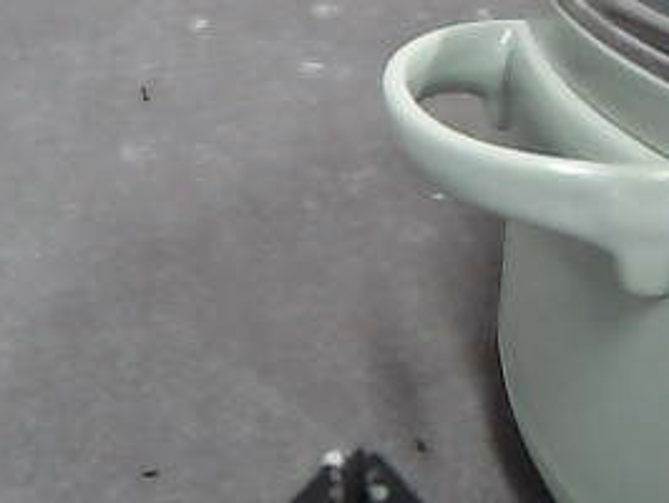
Measured from the camera, the closer of the spot at pixel column 592, row 220 and the spot at pixel column 177, row 486 is the spot at pixel column 592, row 220.
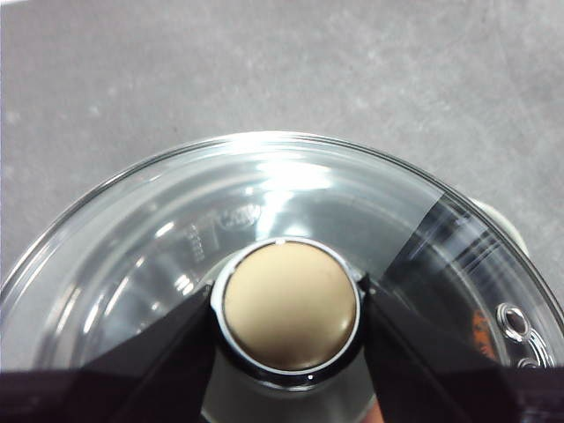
Measured from the camera, the closer of the spot at pixel column 330, row 272 and the spot at pixel column 58, row 306 is the spot at pixel column 330, row 272.
